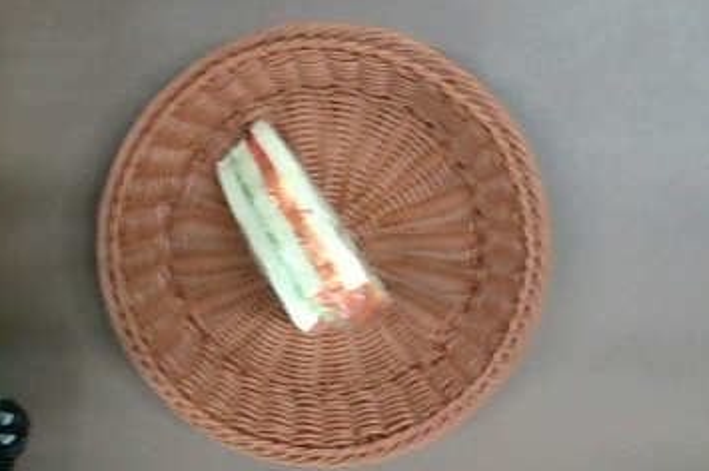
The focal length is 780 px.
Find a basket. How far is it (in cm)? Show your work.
Position in the image: (408, 146)
Edge pixels: (98, 245), (548, 245)
Apparent size = 548 - 98 = 450 px
Physical size ≈ 29.2 cm
Depth = focal length × physical size / apparent size = 780 × 29.2 / 450 = 50.6 cm
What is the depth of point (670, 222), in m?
0.555
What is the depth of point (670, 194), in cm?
55.1
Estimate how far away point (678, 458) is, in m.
0.597
